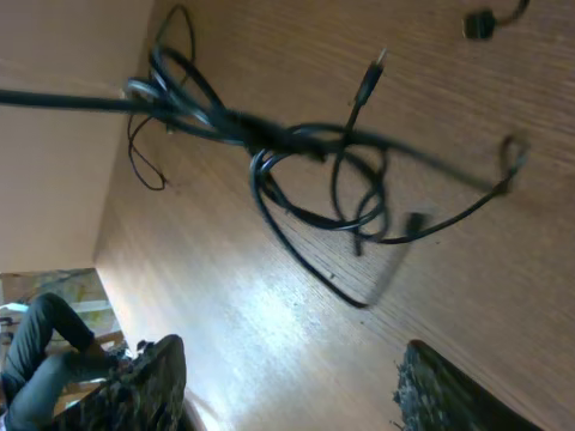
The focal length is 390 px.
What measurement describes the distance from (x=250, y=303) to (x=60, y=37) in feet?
1.852

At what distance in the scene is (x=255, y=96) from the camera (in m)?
0.451

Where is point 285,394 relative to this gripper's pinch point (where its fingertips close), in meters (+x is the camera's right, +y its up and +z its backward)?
(-0.004, -0.144, -0.293)

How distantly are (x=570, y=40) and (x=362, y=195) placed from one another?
0.172 metres

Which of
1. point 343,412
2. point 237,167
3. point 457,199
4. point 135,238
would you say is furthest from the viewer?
point 135,238

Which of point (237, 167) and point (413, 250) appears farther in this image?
point (237, 167)

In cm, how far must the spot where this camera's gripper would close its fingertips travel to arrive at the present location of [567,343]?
20.1

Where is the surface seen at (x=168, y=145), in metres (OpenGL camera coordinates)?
(-0.188, 0.111, -0.618)

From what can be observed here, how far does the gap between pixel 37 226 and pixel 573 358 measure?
87.5 centimetres

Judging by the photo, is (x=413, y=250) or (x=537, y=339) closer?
(x=537, y=339)

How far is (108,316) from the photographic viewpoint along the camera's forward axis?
8.107 feet

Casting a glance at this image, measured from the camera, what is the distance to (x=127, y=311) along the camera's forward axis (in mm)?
711

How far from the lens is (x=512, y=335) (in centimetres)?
23.7

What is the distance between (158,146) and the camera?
0.645 m

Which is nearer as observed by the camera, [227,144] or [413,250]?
[413,250]

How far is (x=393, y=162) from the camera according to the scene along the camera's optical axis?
1.009ft

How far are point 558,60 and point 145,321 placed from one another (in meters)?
0.641

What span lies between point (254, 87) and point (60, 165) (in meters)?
0.500

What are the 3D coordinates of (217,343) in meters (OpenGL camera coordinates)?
(-0.087, -0.158, -0.485)

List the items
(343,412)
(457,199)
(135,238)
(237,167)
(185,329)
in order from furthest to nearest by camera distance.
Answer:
(135,238), (185,329), (237,167), (343,412), (457,199)

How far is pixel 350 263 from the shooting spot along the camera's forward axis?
33.5 centimetres

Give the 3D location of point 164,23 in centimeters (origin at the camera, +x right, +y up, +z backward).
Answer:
(-20.6, 32.4, -65.5)

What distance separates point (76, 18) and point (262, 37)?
404 mm

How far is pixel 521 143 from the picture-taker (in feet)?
0.782

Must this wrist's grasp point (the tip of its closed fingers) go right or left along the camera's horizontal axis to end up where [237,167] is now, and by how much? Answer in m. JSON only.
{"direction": "left", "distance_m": 0.062}

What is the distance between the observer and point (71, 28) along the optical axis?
654 mm

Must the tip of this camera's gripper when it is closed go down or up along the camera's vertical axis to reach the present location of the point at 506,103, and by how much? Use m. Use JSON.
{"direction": "up", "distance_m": 0.107}
